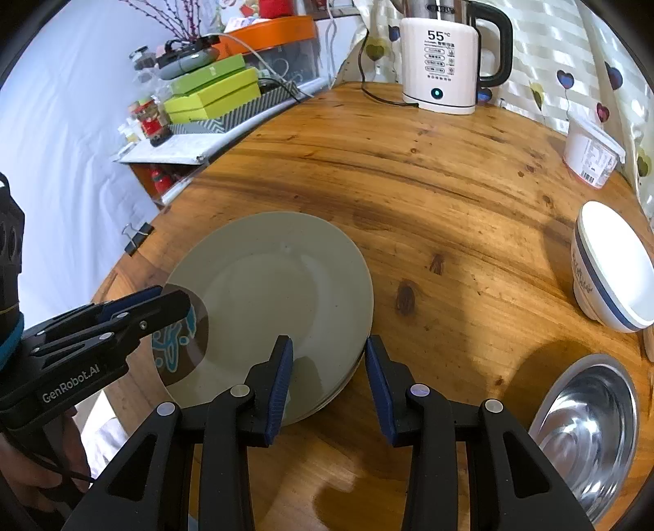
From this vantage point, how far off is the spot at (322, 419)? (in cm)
12.9 centimetres
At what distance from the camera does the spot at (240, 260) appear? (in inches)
6.7 inches
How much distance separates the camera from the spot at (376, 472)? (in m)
0.106 metres
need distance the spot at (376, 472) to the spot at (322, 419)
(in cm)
4.6 centimetres
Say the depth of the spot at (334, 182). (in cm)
24.4 centimetres
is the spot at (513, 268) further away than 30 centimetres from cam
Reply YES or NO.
NO
